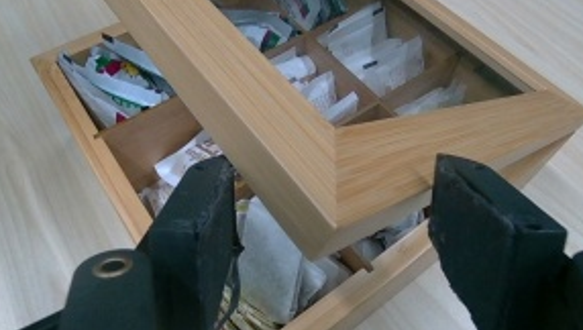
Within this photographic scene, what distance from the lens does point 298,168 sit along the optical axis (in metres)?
0.093

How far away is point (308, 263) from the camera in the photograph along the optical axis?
0.694 feet

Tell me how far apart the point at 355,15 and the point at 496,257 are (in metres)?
0.252

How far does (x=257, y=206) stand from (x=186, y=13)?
118mm

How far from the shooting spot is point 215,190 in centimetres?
8.2

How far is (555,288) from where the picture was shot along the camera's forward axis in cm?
6.8

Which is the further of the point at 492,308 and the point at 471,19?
the point at 471,19

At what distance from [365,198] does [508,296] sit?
3.5 cm

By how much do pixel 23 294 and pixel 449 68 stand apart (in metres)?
0.294

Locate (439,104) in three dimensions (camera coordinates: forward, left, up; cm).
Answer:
(27.2, -9.1, 3.7)

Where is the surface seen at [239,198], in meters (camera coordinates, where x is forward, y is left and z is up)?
(0.228, 0.027, -0.017)

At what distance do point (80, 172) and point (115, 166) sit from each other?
0.102m

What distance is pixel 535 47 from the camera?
0.393 m

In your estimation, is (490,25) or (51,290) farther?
(490,25)

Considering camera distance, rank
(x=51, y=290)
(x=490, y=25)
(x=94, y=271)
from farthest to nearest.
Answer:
(x=490, y=25) > (x=51, y=290) > (x=94, y=271)

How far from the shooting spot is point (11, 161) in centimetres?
31.3

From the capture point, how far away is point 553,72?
37.7cm

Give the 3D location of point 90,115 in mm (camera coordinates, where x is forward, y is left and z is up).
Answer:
(268, 121, 30)

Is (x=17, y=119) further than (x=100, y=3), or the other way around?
(x=100, y=3)

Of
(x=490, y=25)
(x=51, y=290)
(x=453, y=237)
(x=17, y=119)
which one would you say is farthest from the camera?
(x=490, y=25)

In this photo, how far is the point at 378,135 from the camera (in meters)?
0.127

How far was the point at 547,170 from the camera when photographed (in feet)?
1.059

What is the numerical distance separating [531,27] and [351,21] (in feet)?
0.719
